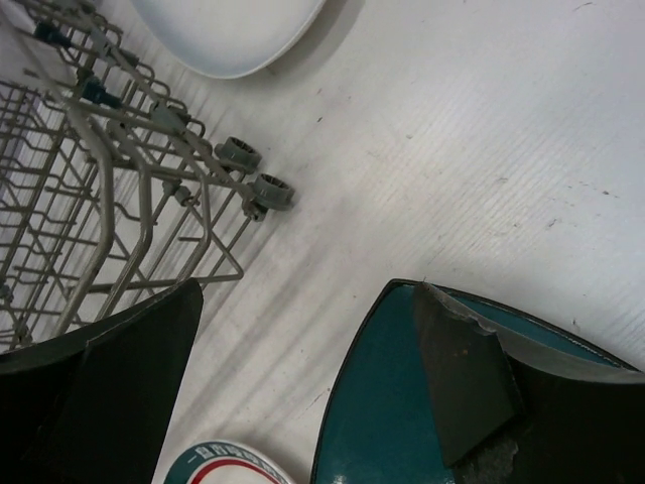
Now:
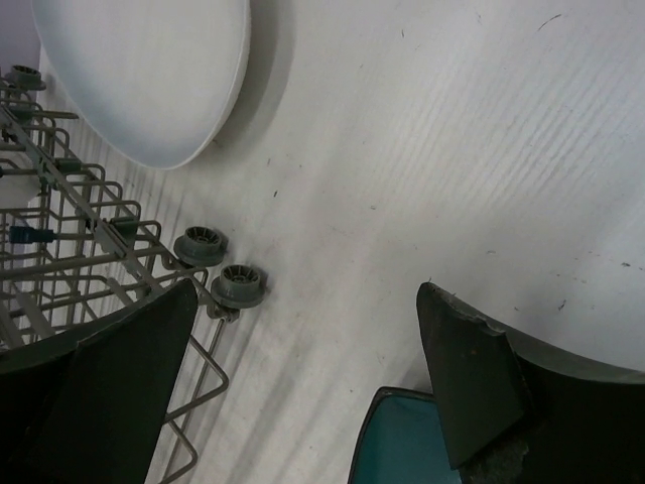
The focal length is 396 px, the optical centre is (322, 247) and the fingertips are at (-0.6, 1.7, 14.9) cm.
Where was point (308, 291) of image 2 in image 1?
[332, 207]
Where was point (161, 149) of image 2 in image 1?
[219, 62]
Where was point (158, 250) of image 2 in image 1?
[204, 142]
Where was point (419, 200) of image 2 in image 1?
[452, 133]
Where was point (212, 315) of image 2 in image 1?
[245, 207]
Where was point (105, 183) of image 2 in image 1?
[155, 81]
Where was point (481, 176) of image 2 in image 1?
[507, 118]
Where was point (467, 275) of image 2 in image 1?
[480, 198]
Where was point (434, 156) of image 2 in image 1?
[472, 99]
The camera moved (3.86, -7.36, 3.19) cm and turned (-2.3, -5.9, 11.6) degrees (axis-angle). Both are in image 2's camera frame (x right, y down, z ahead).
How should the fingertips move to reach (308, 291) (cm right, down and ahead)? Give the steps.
In image 1: (332, 207)
Lens distortion: small
Corrected for the turn = (332, 207) rotated by (2.3, 5.9, -11.6) degrees = (363, 185)
Parallax in y = 185 - 291 = -106 px
Pixels from centre = 185 - 247 = -62 px
Depth = (focal length * move down - pixels from centre * move ahead) / parallax = (396 * (-7.36) - (-62) * 3.19) / (-106) = (-2914.56 - (-197.78)) / (-106) = -2716.78 / (-106) = 25.6 cm
Right of the camera = (x - centre x) * depth / focal length = (308 - 322) * 25.6 / 396 = -0.9 cm
Down from the camera = (y - centre y) * depth / focal length = (291 - 247) * 25.6 / 396 = 2.8 cm
From the fingertips = (right, down, depth) - fingertips = (-0.9, 2.8, 25.6) - (-0.6, 1.7, 14.9) = (-0.3, 1.1, 10.7) cm
Would the fingertips close on that exact spot? no
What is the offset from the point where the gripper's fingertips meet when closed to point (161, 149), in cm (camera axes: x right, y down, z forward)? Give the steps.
In image 1: (219, 62)
Lens distortion: small
Corrected for the turn = (219, 62) rotated by (2.3, 5.9, -11.6) degrees = (224, 68)
Parallax in y = 68 - 149 = -81 px
Pixels from centre = 68 - 247 = -179 px
Depth = (focal length * move down - pixels from centre * move ahead) / parallax = (396 * (-7.36) - (-179) * 3.19) / (-81) = (-2914.56 - (-571.01)) / (-81) = -2343.55 / (-81) = 28.9 cm
Right of the camera = (x - centre x) * depth / focal length = (161 - 322) * 28.9 / 396 = -11.7 cm
Down from the camera = (y - centre y) * depth / focal length = (149 - 247) * 28.9 / 396 = -7.2 cm
From the fingertips = (right, down, depth) - fingertips = (-11.7, -7.2, 28.9) - (-0.6, 1.7, 14.9) = (-11.1, -8.9, 14.0) cm
Would the fingertips close on that exact spot? no
